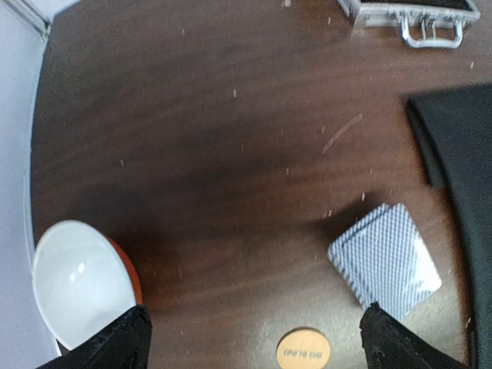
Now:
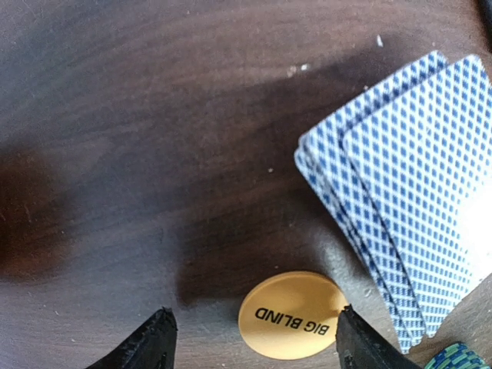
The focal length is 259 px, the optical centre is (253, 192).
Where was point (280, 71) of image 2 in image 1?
[320, 214]
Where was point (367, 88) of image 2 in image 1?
[358, 220]
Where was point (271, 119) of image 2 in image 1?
[316, 235]
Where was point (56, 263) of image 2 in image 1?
[194, 302]
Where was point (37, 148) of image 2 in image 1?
[193, 240]
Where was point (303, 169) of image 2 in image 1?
[330, 256]
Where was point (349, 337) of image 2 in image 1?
on the gripper
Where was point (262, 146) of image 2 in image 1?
[313, 247]
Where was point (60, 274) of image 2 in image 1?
[195, 309]
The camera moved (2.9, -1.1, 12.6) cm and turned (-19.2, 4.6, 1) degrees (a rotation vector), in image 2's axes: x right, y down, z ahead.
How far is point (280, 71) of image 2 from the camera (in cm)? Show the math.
Same point in image 1: (320, 214)
Lens distortion: too large to triangulate
Depth by eye: about 8.4 cm
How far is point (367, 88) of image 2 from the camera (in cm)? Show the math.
Same point in image 1: (358, 220)
Lens distortion: too large to triangulate
Depth by eye: about 8.5 cm
